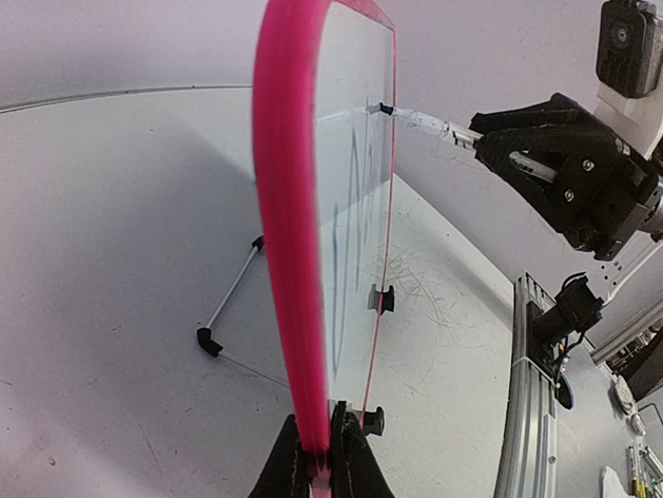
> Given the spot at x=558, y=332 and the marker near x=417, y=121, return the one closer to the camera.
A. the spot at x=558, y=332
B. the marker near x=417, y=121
B.
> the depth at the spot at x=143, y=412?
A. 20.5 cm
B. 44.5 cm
A.
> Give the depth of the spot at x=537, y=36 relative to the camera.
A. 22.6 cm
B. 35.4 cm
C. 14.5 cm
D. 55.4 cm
D.
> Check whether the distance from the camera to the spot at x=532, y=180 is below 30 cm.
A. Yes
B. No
A.
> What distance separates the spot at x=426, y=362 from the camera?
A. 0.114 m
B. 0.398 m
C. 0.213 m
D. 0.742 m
B.
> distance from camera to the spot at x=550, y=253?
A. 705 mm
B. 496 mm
A.
